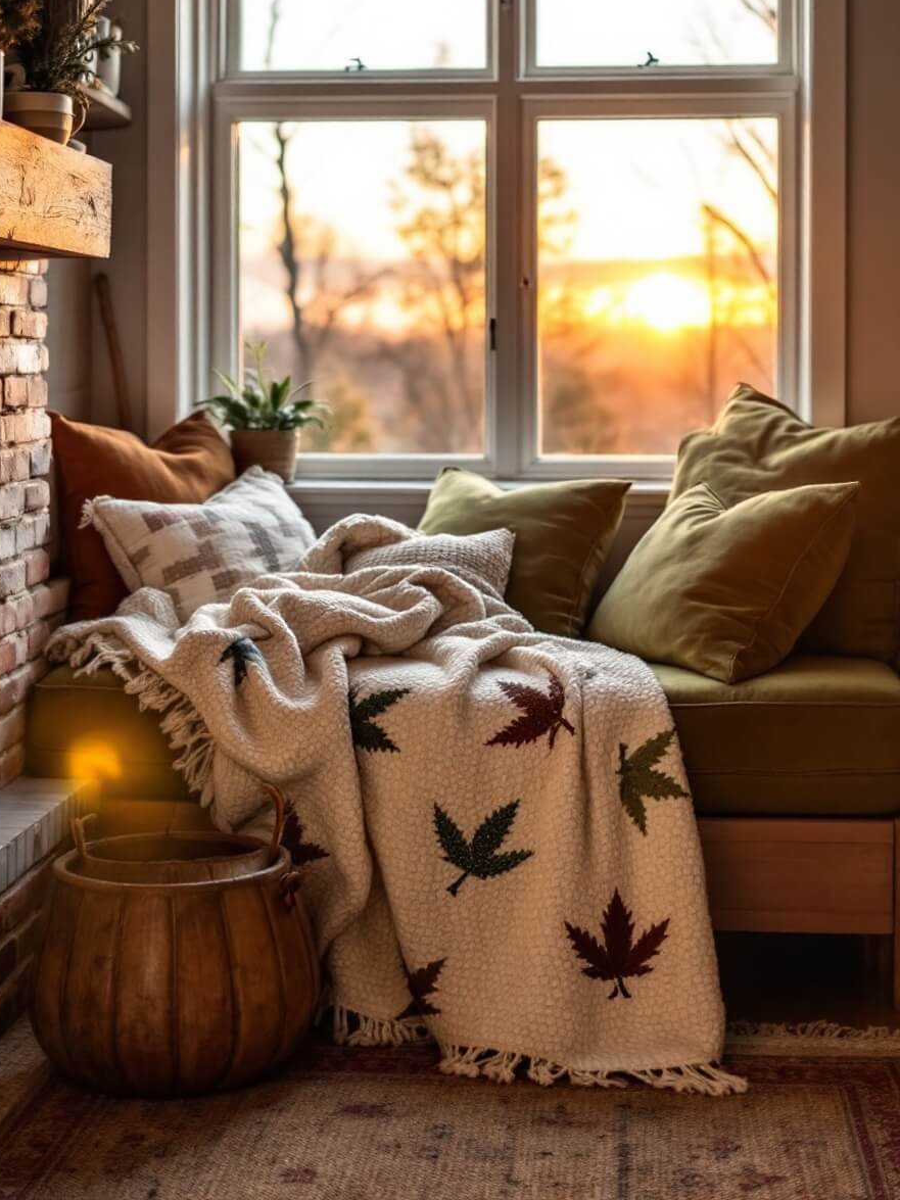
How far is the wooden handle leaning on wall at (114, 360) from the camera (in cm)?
414.1
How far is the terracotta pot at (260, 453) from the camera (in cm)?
409.4
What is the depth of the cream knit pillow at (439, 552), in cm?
348.8
